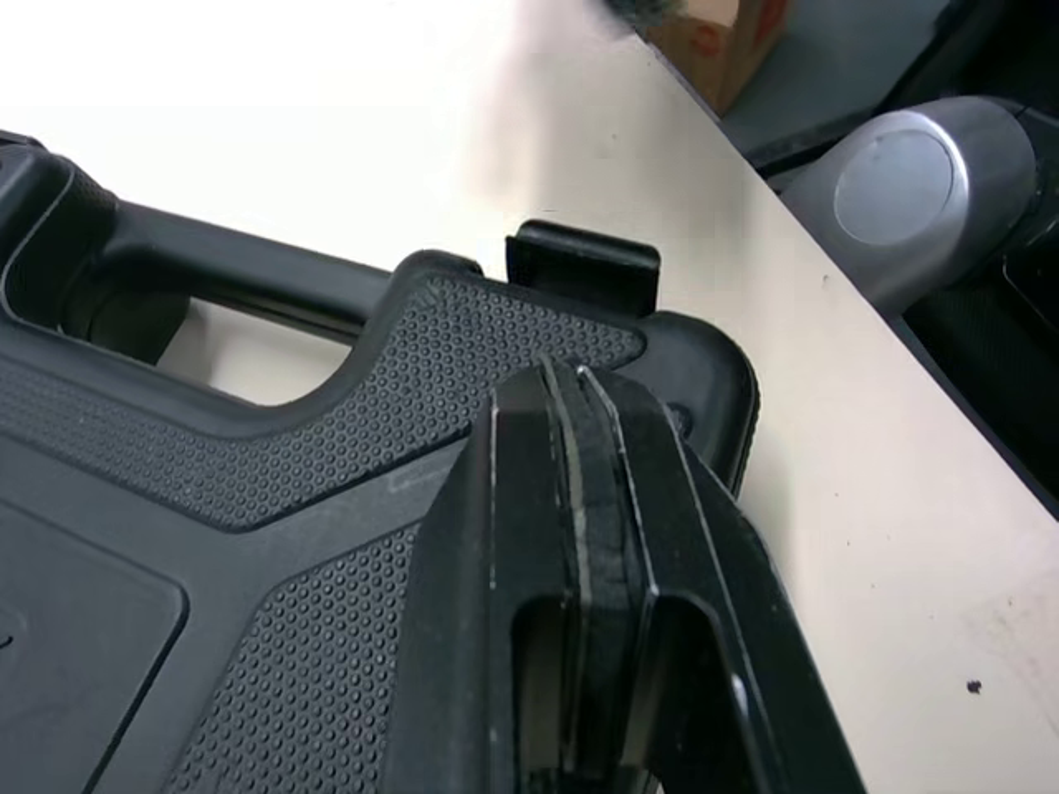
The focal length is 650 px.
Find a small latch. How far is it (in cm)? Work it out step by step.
Position in the image: (581, 265)
Endpoints: (506, 249), (658, 285)
Size in the image = sqrt((658 - 506)^2 + (285 - 249)^2) = 156 px
Real size ≈ 3.1 cm
Depth = focal length * real size / size in the image = 650 * 3.1 / 156 = 12.9 cm
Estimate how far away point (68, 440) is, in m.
0.116
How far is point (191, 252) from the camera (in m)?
0.152
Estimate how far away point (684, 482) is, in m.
0.065
